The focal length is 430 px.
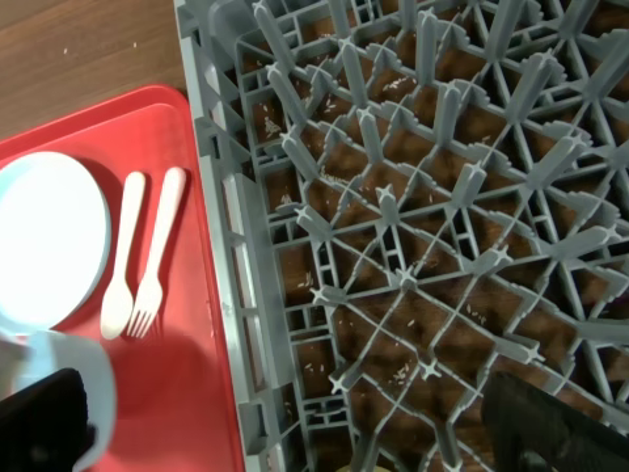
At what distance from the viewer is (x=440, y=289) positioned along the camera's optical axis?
0.324 meters

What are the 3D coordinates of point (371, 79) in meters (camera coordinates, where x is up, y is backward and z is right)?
(0.128, -0.351, 0.046)

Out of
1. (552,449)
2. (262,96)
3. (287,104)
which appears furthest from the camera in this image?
(262,96)

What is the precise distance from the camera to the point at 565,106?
31.6 centimetres

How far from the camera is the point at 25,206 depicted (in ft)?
1.411

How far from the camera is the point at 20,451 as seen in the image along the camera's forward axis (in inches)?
2.74

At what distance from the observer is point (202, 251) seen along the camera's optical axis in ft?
1.232

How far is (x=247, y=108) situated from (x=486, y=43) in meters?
0.197

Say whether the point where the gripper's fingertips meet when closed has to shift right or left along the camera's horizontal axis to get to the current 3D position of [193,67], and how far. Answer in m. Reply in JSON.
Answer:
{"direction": "left", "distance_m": 0.079}

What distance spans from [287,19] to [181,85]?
0.405 ft

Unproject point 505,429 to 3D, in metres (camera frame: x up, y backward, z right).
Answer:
(-0.039, -0.089, 0.039)

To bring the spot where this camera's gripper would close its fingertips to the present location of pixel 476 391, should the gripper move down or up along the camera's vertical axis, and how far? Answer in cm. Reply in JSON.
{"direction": "down", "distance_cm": 6.6}

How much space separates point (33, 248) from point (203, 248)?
198 millimetres

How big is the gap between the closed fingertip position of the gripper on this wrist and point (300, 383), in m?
0.250

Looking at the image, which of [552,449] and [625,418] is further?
[625,418]

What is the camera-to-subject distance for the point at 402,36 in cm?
35.6

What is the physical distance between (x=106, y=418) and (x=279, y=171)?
0.766 feet

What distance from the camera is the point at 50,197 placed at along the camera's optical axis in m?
0.423

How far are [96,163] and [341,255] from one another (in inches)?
10.75

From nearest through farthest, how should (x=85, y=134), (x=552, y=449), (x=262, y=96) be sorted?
(x=552, y=449) → (x=262, y=96) → (x=85, y=134)

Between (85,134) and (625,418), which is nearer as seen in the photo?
(625,418)

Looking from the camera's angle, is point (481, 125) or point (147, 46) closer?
point (481, 125)

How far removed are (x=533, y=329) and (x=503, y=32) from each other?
0.210m

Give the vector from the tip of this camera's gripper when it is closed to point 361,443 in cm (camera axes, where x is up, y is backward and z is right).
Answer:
(-10.8, -19.9, 3.9)

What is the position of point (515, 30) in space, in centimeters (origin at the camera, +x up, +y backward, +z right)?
(15.9, -33.8, 15.5)

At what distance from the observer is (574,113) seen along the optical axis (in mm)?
319

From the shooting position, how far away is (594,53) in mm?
320
